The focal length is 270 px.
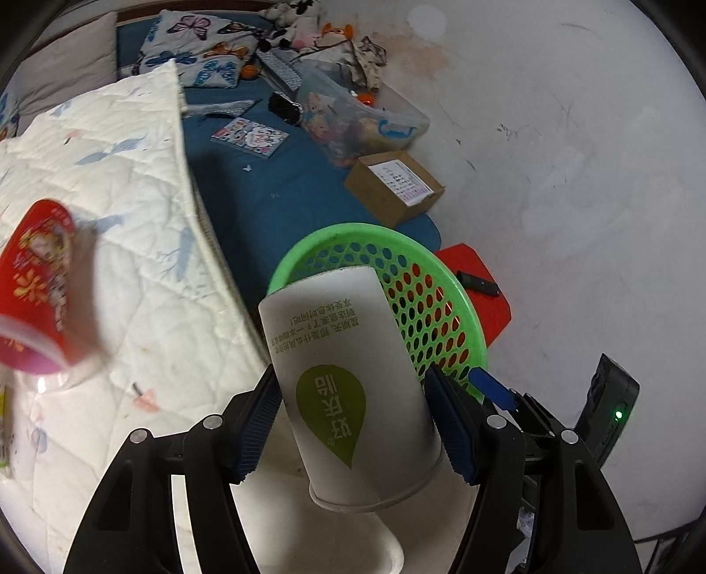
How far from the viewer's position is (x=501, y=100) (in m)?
0.548

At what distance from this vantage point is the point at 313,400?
0.294ft

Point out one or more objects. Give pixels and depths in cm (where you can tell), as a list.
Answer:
- white paper cup (348, 384): 8.8 cm
- red snack cup (37, 287)

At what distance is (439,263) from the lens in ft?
1.135

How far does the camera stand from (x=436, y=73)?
0.648 metres

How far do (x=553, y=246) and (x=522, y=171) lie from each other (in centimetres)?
23.4

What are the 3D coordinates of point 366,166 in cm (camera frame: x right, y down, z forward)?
(3.9, -36.9, 68.2)

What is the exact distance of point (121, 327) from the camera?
0.132 meters

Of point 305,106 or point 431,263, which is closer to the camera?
point 431,263

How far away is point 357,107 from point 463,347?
0.670m

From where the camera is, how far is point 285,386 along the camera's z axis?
3.81 inches

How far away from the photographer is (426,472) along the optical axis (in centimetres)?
8.5

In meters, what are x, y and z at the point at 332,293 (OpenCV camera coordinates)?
(-0.007, -0.003, 0.095)

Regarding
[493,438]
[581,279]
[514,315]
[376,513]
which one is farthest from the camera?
[514,315]

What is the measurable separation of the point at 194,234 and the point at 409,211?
0.634 meters

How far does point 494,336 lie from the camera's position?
24.48 inches

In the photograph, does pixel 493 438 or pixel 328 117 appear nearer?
pixel 493 438

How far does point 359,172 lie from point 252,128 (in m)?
0.407
